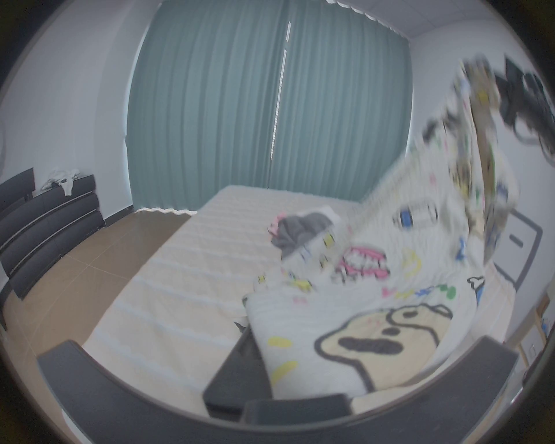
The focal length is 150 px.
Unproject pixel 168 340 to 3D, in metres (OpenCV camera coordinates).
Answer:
(-0.172, 0.187, 0.165)

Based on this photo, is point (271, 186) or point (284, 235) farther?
point (271, 186)

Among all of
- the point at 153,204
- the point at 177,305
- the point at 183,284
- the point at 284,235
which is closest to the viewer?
the point at 177,305

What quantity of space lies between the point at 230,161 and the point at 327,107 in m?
1.118

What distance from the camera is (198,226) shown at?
52.1 centimetres

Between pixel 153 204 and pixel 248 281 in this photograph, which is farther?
pixel 153 204

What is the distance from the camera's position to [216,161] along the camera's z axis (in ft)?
4.506

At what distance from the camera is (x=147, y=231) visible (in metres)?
1.131

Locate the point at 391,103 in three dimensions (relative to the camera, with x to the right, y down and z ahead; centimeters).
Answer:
(134.2, -139.1, 118.2)

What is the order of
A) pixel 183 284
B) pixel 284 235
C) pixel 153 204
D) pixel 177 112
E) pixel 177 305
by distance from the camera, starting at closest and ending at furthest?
pixel 177 305 < pixel 183 284 < pixel 284 235 < pixel 177 112 < pixel 153 204

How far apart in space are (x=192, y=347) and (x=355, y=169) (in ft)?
6.150

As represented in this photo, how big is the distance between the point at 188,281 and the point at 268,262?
203 millimetres

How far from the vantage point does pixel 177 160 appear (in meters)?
1.326

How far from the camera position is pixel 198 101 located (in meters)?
1.092

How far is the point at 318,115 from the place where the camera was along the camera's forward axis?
1254 millimetres

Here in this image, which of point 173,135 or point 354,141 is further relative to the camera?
point 354,141

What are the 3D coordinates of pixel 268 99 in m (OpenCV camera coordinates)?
(-0.083, -1.132, 1.146)

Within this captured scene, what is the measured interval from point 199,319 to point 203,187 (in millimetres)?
1525

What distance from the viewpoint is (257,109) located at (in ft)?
3.885

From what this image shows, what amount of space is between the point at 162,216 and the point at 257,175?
1.162m

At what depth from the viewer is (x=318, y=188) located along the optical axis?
5.207ft

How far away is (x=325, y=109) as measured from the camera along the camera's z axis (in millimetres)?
1229

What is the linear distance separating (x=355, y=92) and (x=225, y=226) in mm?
1812
